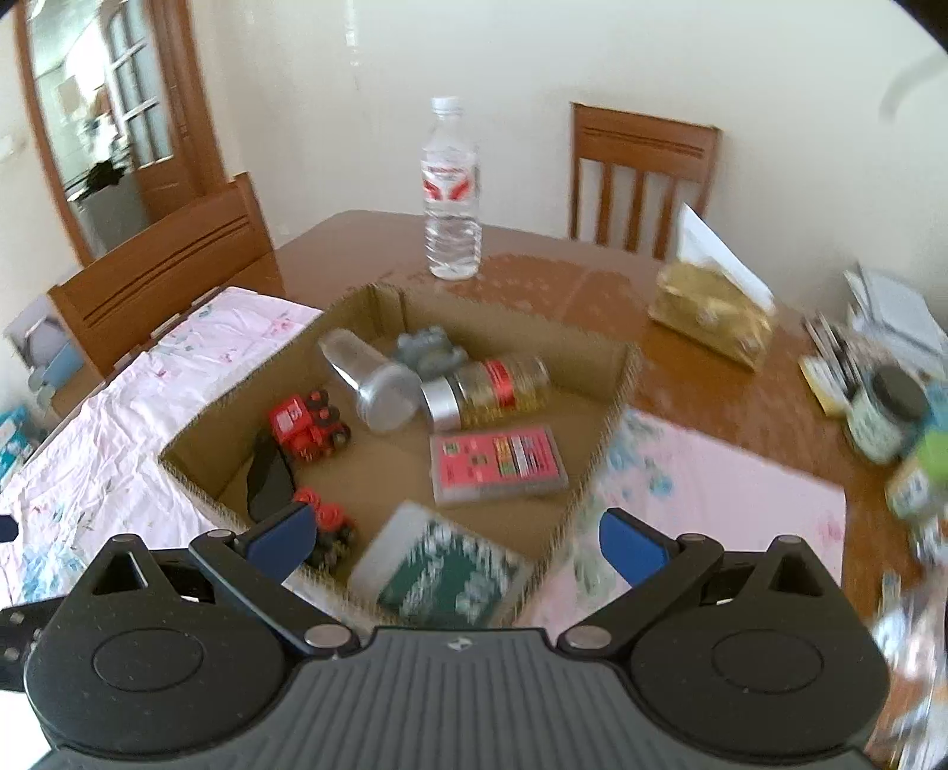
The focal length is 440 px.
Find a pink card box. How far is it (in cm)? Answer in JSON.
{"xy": [497, 459], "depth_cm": 29.3}
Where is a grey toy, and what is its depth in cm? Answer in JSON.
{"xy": [429, 350], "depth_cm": 34.8}
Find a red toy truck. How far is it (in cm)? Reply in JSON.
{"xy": [305, 424], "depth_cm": 30.4}
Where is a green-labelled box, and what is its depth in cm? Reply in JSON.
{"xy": [444, 569], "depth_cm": 21.2}
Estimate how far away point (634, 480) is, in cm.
30.5
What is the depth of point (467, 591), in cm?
20.3
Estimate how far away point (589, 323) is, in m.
0.445
